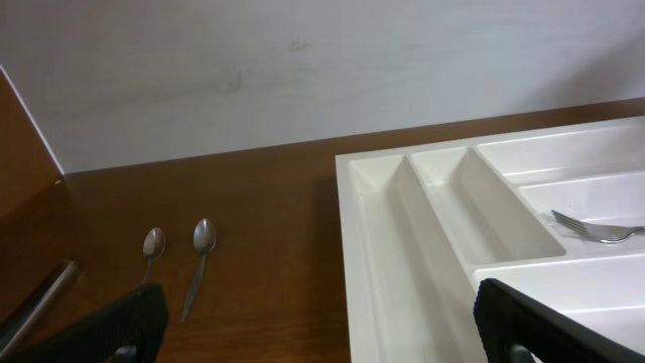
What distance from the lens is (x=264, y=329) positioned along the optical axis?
28.8 centimetres

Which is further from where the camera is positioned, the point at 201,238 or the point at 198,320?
the point at 201,238

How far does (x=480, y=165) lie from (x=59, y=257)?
1.797 ft

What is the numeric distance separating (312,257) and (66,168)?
0.613 meters

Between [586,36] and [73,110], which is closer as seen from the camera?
[586,36]

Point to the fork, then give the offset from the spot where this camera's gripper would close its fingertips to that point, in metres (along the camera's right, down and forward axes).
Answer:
(595, 230), offset (0.276, 0.015, 0.232)

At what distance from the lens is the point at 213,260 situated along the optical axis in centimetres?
37.6

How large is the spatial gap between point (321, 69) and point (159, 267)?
39.9 centimetres

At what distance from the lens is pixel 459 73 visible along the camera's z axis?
22.57 inches

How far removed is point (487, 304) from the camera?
3.53 inches

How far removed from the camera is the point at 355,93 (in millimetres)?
590

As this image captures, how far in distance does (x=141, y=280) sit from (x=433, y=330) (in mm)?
311

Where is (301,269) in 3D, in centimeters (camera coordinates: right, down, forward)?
(-2.3, 9.2, 34.5)

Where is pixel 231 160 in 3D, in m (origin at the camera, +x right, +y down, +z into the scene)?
(-0.173, -0.040, 0.610)

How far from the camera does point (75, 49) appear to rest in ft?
1.824

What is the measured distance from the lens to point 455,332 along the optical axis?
26.2 cm

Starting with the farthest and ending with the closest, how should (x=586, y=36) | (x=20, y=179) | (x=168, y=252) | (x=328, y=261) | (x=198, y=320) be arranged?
(x=20, y=179), (x=586, y=36), (x=168, y=252), (x=328, y=261), (x=198, y=320)

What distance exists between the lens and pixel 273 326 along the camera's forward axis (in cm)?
29.0
